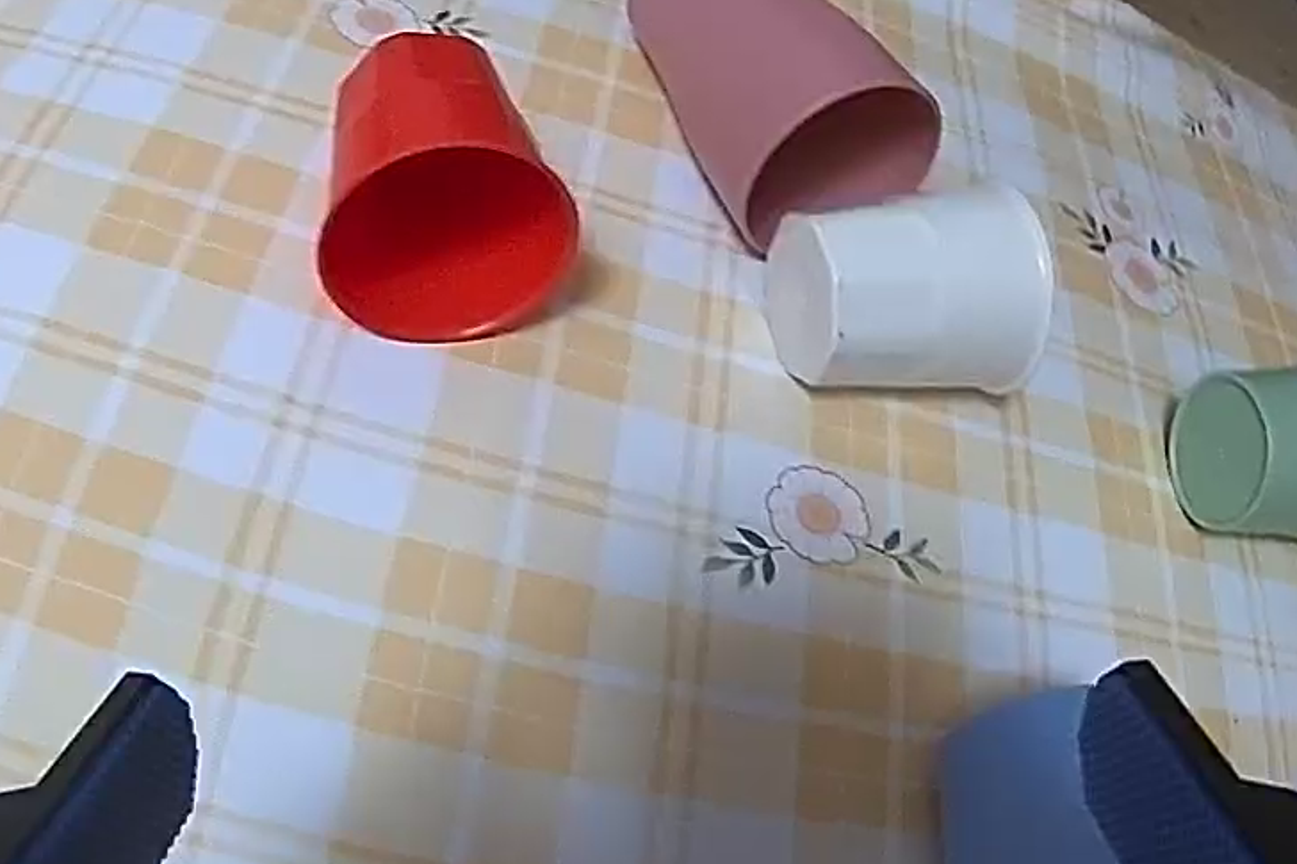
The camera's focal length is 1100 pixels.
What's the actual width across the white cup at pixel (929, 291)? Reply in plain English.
About 5.4 centimeters.
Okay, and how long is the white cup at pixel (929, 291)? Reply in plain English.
I'd guess 8.4 centimeters.
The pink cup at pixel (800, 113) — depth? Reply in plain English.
The depth is 29.7 centimeters.
